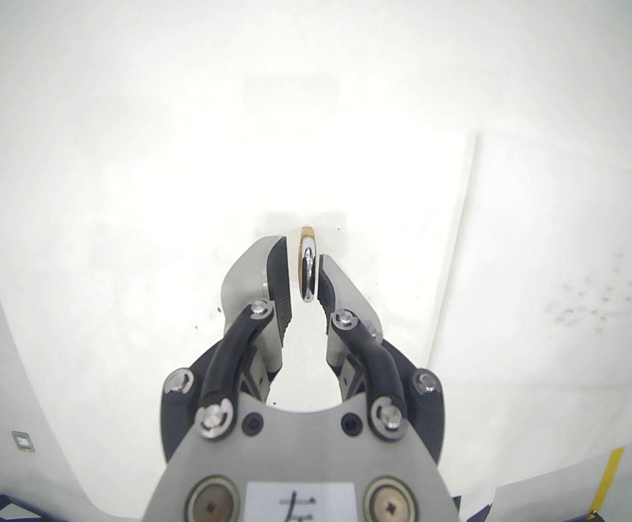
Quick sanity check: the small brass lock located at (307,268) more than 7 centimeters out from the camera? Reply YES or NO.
YES
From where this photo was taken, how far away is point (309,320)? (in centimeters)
19.1 centimeters
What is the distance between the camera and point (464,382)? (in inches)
7.9 inches
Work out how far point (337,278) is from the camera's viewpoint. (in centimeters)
12.1 centimeters
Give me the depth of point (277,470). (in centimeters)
4.9 centimeters
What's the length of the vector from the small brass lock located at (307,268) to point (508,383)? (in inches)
8.8 inches
